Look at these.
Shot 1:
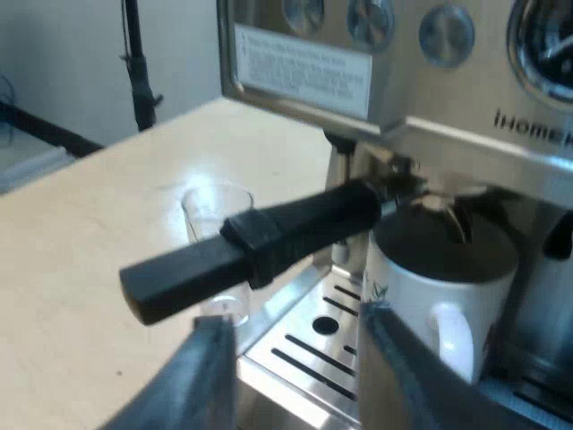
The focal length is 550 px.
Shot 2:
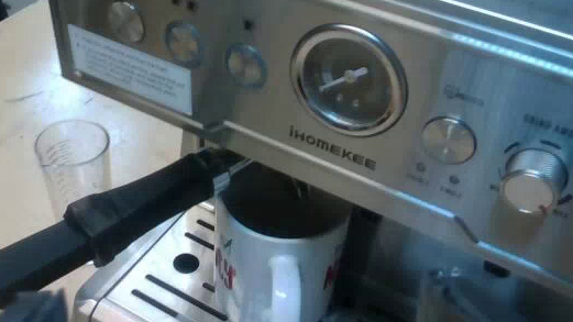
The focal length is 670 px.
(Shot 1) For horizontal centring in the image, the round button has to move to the left.
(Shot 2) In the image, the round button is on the right.
